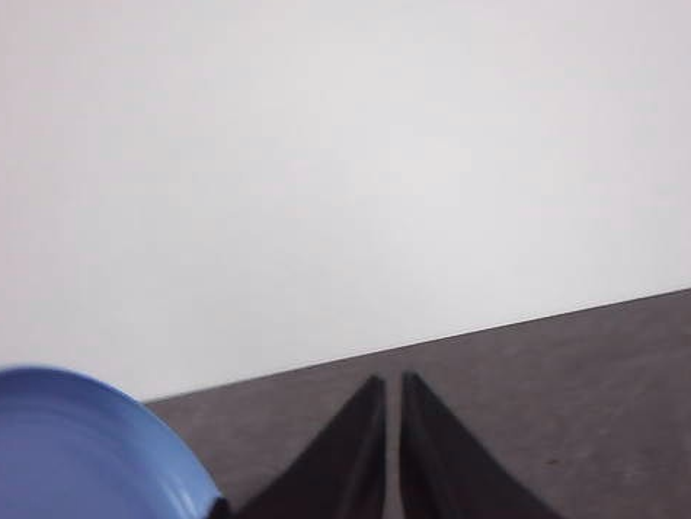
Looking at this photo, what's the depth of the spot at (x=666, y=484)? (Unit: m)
Its depth is about 0.410 meters.

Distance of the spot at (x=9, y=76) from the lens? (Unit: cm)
Its depth is about 71.2 centimeters.

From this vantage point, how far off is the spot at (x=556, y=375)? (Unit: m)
Somewhere near 0.598 meters.

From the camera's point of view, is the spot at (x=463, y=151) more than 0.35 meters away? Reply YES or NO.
YES

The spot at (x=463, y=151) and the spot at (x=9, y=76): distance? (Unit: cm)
It comes to 48.4 centimeters.

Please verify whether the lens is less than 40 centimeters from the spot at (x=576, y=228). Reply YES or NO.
NO

